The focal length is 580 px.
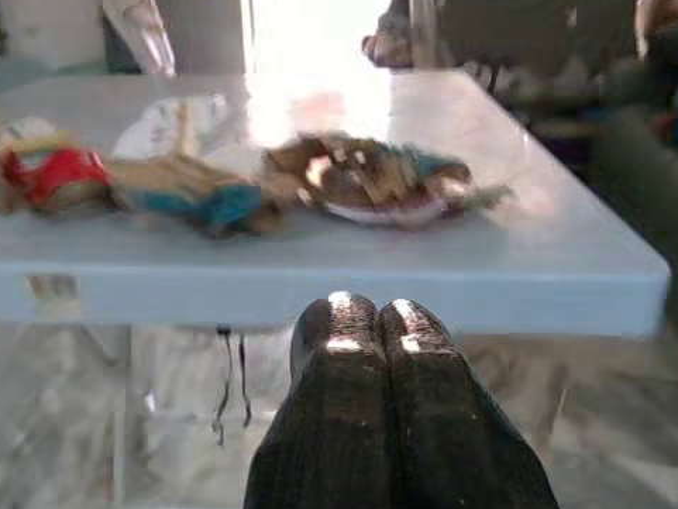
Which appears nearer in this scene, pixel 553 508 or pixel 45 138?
pixel 553 508

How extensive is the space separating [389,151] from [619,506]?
3.060ft

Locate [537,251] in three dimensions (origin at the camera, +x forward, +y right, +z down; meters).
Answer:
(0.348, 0.120, -0.001)

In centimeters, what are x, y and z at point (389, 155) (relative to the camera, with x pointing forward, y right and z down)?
(40.7, 3.5, -6.9)

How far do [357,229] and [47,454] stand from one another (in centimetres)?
104.8

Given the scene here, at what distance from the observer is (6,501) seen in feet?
3.376

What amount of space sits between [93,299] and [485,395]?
1.043ft

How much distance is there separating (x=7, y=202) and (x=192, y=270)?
0.576 feet

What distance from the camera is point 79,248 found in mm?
358

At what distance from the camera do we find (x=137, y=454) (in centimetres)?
112.5

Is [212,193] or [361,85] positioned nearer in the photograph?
[212,193]

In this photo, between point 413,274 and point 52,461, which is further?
point 52,461

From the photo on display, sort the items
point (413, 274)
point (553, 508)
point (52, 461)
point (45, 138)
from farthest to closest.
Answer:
point (52, 461), point (45, 138), point (413, 274), point (553, 508)

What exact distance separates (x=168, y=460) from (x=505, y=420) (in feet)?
3.833

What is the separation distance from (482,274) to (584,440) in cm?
101.5

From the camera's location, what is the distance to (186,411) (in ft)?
4.084

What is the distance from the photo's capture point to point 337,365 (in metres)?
0.070

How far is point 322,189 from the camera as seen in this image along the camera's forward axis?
394 mm

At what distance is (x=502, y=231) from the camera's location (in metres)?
0.373

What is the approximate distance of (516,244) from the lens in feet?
1.168

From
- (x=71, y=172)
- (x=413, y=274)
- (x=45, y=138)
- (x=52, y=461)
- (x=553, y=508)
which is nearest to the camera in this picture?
(x=553, y=508)

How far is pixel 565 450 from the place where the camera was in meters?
1.143

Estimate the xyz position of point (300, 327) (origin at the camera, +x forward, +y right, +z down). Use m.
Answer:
(0.091, -0.006, 0.012)
